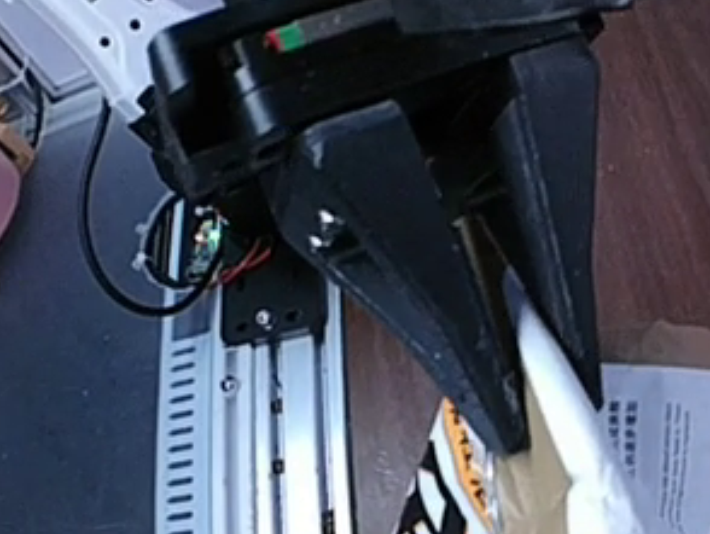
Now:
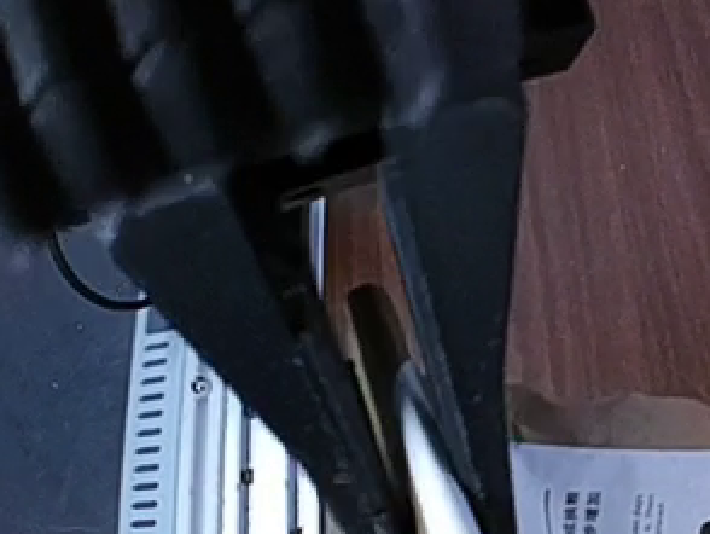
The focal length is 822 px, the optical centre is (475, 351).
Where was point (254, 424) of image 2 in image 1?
[282, 417]
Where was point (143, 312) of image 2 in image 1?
[169, 320]
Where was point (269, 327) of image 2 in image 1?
moved
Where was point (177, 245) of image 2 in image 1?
moved
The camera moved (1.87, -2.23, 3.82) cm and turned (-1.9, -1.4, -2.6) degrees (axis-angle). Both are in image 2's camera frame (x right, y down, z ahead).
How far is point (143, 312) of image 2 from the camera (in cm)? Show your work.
Match in image 1: (169, 320)
Lens distortion: too large to triangulate
Estimated depth ≈ 49.2 cm
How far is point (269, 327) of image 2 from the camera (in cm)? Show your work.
Match in image 1: it moved, so can't triangulate
Estimated depth ≈ 11.2 cm
